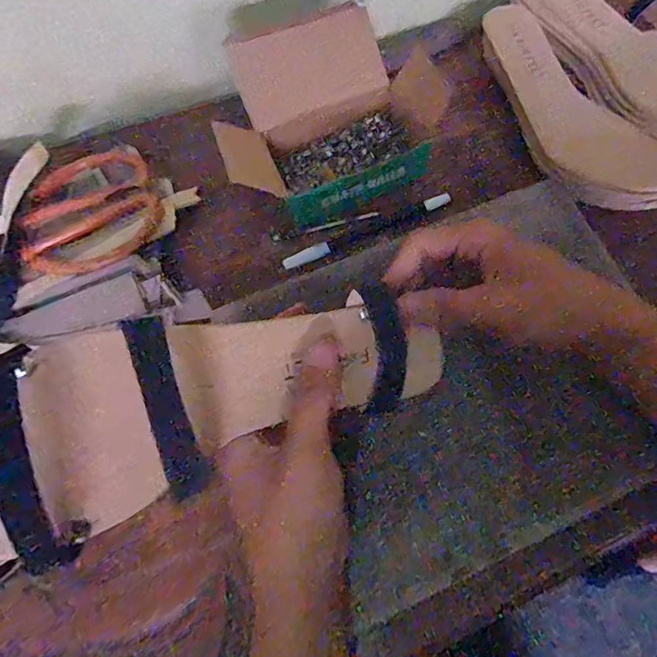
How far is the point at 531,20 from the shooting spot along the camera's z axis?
15.98 inches

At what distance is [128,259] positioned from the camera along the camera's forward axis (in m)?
0.369

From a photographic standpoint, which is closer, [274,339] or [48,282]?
[274,339]

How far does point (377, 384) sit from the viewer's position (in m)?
0.287

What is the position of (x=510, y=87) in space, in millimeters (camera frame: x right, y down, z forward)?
(161, -212, 398)

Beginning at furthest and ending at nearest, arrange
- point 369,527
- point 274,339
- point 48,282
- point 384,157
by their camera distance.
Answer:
point 384,157 > point 48,282 > point 369,527 > point 274,339

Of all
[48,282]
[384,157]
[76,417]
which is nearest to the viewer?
[76,417]

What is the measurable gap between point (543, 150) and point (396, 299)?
21.3 centimetres

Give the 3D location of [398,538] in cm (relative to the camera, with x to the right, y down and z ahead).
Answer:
(4.4, 12.2, 31.8)

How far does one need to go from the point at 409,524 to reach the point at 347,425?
3.13 inches

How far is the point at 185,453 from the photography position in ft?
0.817

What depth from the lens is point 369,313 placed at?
280mm

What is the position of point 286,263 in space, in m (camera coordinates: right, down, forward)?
(-0.031, -0.051, 0.382)

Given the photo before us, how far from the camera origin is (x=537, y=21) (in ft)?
1.332

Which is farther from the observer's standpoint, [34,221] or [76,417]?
[34,221]

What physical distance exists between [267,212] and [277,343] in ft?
0.551

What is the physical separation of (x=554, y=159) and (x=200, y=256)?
0.959ft

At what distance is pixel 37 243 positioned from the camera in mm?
373

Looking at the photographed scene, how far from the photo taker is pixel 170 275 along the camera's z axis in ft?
1.240

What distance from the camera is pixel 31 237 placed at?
0.373 metres

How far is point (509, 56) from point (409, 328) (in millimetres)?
293

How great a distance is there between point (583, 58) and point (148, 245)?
0.401 metres

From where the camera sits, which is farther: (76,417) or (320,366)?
(320,366)
